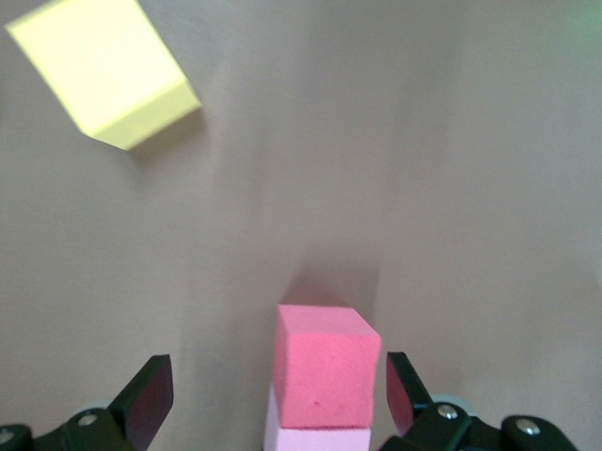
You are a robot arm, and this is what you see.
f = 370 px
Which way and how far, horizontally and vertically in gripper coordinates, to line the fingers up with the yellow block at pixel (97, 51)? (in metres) left: 0.093 metres, then up: 0.146 metres
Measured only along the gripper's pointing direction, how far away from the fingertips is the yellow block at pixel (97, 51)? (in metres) 0.037 metres
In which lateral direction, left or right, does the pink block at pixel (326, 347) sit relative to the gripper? right
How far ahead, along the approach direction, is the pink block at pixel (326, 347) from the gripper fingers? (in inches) 2.1 inches
